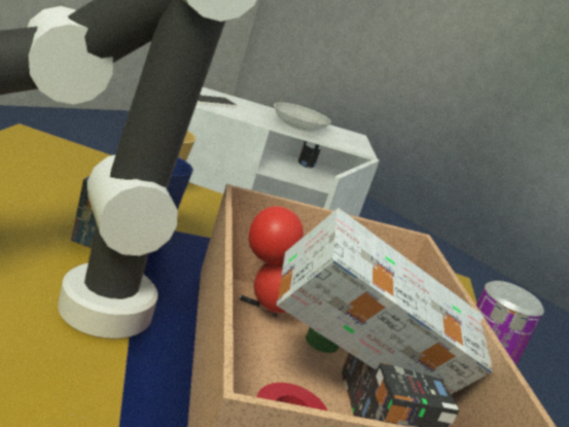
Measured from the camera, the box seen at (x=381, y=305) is 0.549 m away.
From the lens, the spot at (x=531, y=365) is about 2.702 m away.
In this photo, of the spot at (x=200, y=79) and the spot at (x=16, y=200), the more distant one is the spot at (x=16, y=200).
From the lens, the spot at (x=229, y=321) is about 0.495 m away.
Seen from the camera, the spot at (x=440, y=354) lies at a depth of 0.579 m.
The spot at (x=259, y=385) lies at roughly 0.629 m from the camera.
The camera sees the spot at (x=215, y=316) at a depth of 0.554 m.
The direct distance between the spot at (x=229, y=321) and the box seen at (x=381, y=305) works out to 0.134 m.
